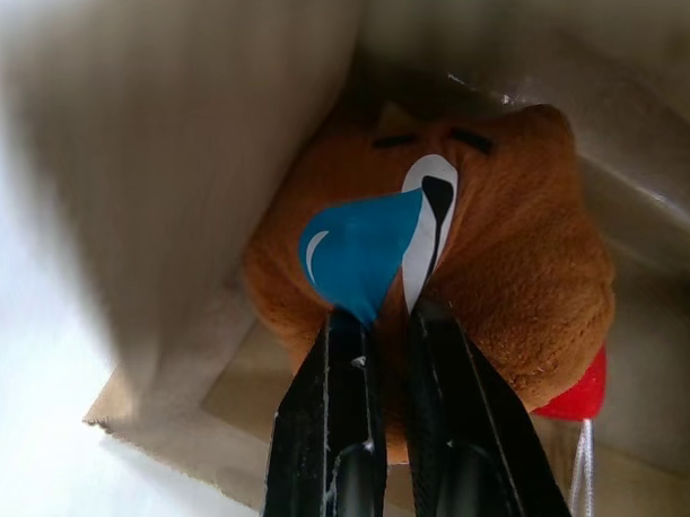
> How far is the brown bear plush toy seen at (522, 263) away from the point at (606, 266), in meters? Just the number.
0.021
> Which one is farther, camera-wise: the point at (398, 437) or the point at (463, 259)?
point at (463, 259)
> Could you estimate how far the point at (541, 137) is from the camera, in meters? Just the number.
0.113
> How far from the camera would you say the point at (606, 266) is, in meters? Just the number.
0.104
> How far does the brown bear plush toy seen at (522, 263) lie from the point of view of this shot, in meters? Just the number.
0.102
